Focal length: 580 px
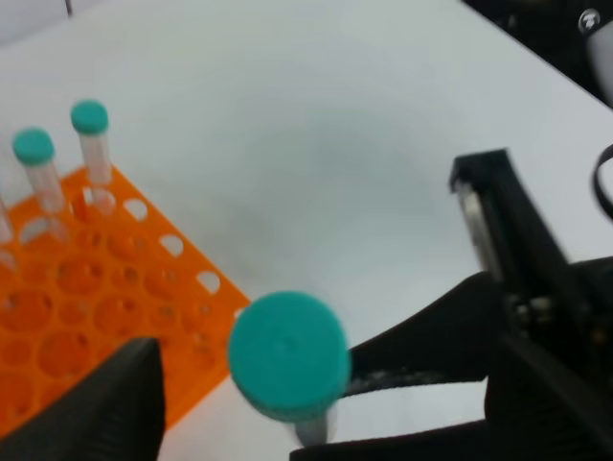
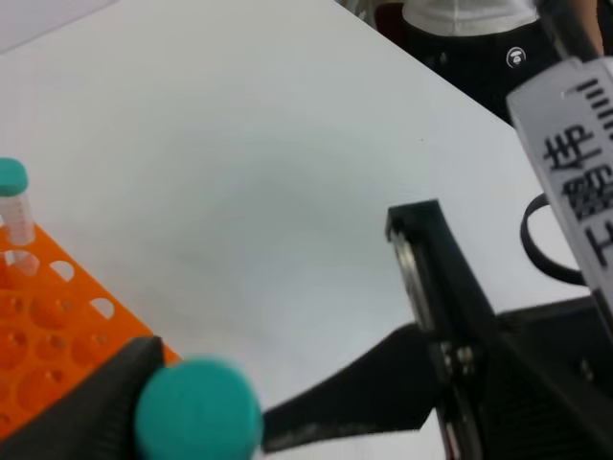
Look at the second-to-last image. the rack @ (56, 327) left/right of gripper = left
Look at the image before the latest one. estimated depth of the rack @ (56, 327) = 329 millimeters
